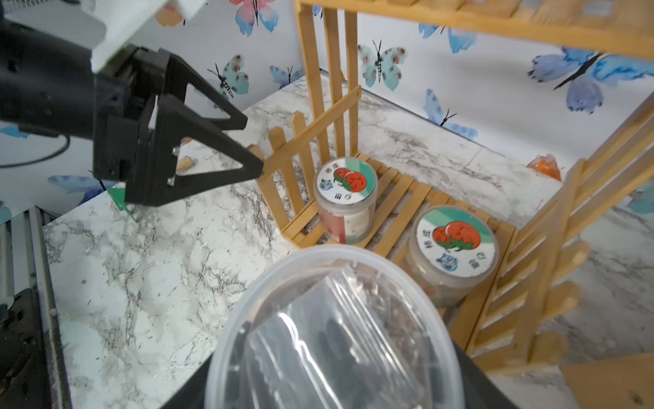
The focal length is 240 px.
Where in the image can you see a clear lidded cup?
[334,322]

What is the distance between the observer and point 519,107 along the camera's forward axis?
39.9 cm

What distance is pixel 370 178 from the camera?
0.301 meters

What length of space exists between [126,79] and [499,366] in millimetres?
319

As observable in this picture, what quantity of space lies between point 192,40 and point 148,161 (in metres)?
0.536

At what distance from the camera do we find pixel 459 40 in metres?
0.417

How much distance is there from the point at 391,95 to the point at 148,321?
24.57 inches

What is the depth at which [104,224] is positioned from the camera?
44.5 cm

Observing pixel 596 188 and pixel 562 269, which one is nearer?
pixel 562 269

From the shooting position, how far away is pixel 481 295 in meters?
0.291

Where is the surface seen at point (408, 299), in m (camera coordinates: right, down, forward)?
(0.027, 0.029, 0.077)

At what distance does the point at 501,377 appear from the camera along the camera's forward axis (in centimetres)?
26.3

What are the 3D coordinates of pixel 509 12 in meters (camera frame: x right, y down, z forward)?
(0.107, -0.105, 0.136)

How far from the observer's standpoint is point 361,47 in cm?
57.5

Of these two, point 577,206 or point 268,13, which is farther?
point 268,13

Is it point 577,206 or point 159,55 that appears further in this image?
point 577,206

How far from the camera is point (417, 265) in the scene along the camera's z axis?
249mm

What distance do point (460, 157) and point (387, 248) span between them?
0.248 m
